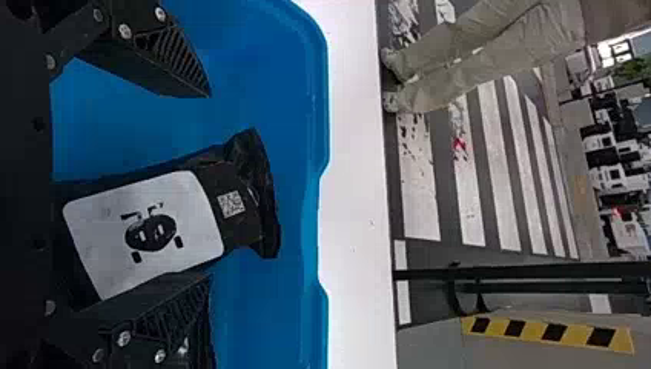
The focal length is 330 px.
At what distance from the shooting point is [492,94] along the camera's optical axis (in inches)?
140.68

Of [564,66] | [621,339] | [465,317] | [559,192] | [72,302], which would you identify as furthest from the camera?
[564,66]

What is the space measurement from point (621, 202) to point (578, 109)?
163.9 centimetres

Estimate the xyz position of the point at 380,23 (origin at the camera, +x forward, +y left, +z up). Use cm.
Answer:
(211.2, -31.8, 101.4)

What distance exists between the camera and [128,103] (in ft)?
0.710

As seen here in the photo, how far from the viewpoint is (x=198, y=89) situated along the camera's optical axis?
0.157 metres

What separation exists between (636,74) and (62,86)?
285.85 inches

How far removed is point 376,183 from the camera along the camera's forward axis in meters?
0.406

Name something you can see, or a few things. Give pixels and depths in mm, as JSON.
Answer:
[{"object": "white-labelled black packet", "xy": [145, 231], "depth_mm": 177}]

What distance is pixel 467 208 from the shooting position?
2518 millimetres

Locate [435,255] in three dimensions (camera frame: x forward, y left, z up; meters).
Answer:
(2.037, -0.644, -0.446)

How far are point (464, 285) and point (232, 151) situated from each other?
89.23 inches

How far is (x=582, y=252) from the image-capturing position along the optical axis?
525.0 centimetres

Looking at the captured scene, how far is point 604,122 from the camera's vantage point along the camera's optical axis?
550.2 centimetres

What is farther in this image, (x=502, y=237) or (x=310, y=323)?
(x=502, y=237)

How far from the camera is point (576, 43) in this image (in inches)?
56.91

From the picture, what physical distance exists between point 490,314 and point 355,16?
2273 mm

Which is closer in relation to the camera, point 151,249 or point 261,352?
point 151,249
